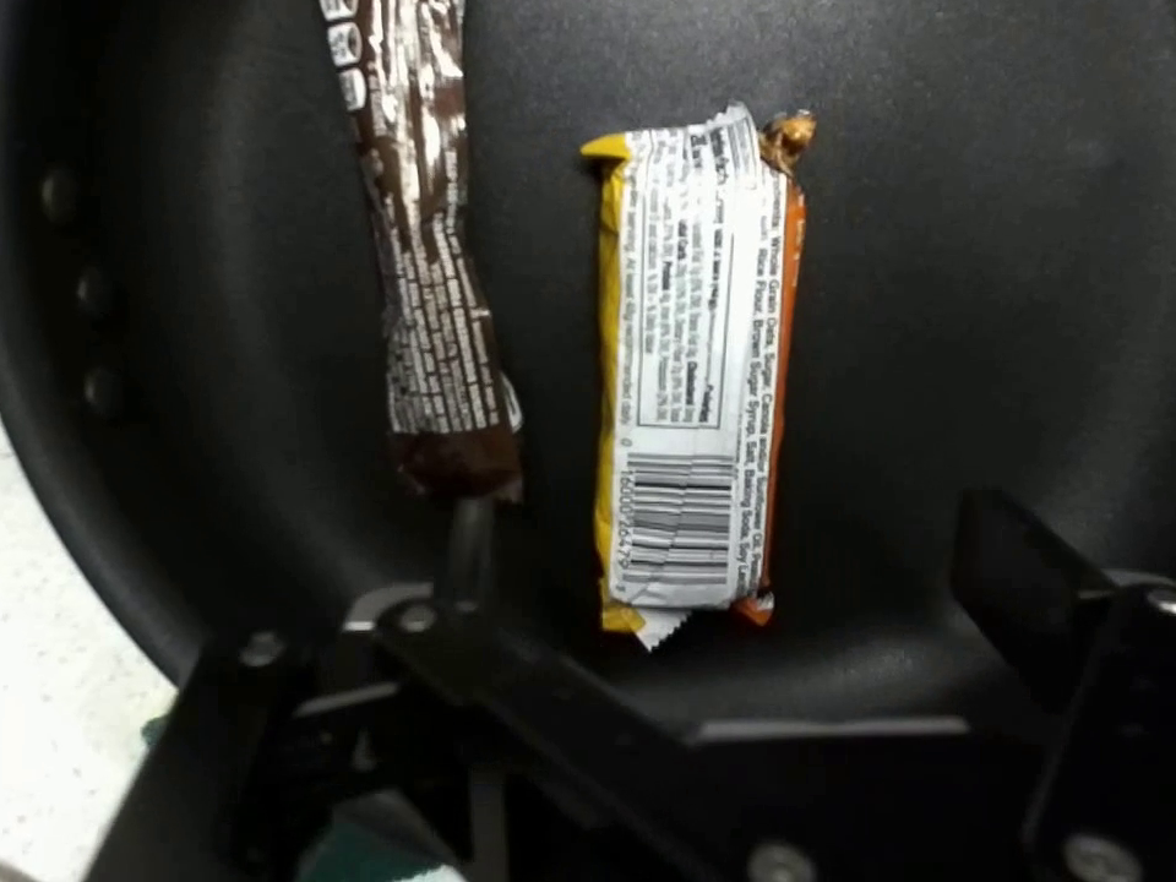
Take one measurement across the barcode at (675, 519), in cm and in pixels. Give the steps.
Physical size ≈ 2.2 cm
Edges: (632, 518), (729, 521)
Apparent size = sqrt((729 - 632)^2 + (521 - 518)^2) = 97 px
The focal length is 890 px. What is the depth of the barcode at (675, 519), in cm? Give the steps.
Depth = focal length * physical size / apparent size = 890 * 2.2 / 97 = 20.2 cm
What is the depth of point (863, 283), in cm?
21.1
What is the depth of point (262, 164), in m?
0.202
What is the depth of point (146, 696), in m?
0.254
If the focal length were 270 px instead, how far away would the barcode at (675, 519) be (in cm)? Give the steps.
Depth = focal length * physical size / apparent size = 270 * 2.2 / 97 = 6.1 cm
